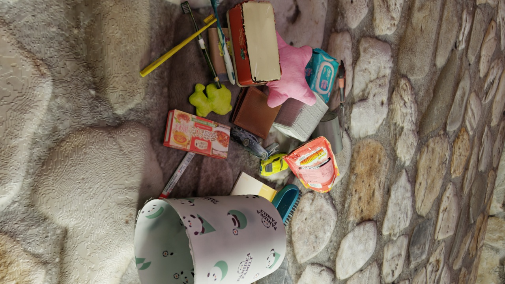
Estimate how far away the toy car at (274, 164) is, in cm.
95.9
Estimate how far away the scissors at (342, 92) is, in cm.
103.4
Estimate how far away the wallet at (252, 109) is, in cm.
88.0
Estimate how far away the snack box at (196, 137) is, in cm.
77.9
